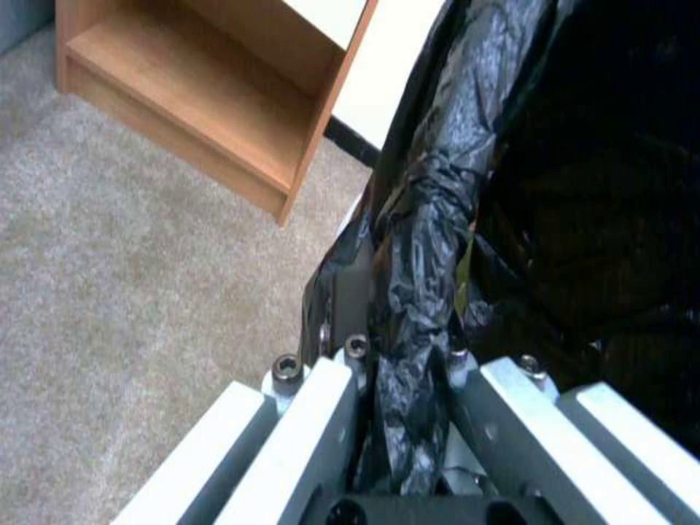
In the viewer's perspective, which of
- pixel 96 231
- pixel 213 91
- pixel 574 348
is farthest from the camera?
pixel 213 91

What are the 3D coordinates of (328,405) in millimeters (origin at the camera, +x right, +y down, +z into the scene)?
(-5, 23, 78)

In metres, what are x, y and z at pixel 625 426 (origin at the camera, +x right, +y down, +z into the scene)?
(0.056, 0.025, 0.071)

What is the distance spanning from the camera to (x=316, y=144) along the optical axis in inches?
23.11

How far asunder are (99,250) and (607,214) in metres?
0.538

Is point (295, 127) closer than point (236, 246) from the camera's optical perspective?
No

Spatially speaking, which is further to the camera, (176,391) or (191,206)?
(191,206)

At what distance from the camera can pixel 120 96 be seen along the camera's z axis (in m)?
0.565

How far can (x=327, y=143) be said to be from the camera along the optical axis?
0.895m

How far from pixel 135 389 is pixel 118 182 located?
0.830 feet

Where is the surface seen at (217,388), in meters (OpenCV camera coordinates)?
(-0.168, 0.121, 0.455)

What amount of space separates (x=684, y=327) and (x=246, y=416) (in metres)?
0.199

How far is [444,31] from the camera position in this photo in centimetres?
12.8

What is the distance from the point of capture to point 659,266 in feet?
0.552

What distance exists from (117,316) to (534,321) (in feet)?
1.492

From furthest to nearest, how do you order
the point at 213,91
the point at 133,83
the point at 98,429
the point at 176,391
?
the point at 213,91
the point at 133,83
the point at 176,391
the point at 98,429

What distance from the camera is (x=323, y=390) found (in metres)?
0.082

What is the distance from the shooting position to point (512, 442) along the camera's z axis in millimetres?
75

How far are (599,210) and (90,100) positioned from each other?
0.690 meters

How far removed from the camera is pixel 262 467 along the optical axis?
0.064 meters

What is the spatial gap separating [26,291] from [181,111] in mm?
291

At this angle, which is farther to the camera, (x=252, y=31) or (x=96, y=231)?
(x=252, y=31)

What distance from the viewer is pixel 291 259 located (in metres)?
0.639
